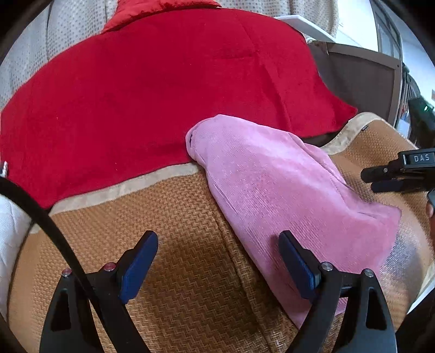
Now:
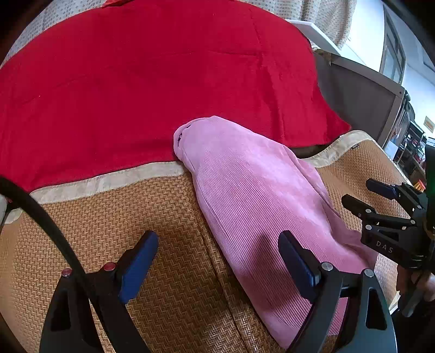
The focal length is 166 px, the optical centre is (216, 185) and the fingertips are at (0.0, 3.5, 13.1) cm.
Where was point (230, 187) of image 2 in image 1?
[242, 177]
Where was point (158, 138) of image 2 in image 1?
[171, 142]
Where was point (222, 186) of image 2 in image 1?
[235, 177]
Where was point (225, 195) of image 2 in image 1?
[238, 185]
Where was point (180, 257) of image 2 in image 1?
[199, 251]
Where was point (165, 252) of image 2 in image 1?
[184, 246]
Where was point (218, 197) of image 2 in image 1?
[232, 188]
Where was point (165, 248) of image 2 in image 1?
[184, 244]
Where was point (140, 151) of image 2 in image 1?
[156, 155]
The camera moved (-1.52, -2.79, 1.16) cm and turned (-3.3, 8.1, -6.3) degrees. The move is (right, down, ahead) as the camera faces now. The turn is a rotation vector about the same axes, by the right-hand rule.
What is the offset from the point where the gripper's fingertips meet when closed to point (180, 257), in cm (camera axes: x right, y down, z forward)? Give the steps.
Same point in image 1: (199, 251)
Lens distortion: too large to triangulate
Depth by eye ≈ 17.3 cm
Right of the camera ≈ -4.1 cm
Down from the camera ≈ 8.2 cm
Offset = (right, down, depth) − fingertips = (-4.1, 8.2, 17.3) − (0.0, 3.5, 13.1) = (-4.1, 4.7, 4.2) cm
If I closed now, would that point be between the fingertips? no
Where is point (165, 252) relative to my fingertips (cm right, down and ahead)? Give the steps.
Same point in image 1: (184, 246)
Lens distortion: too large to triangulate
Depth by eye ≈ 17.6 cm
Right of the camera ≈ -5.9 cm
Down from the camera ≈ 7.8 cm
Offset = (right, down, depth) − fingertips = (-5.9, 7.8, 17.6) − (0.0, 3.5, 13.1) = (-5.9, 4.3, 4.5) cm
If I closed now, would that point be between the fingertips? no
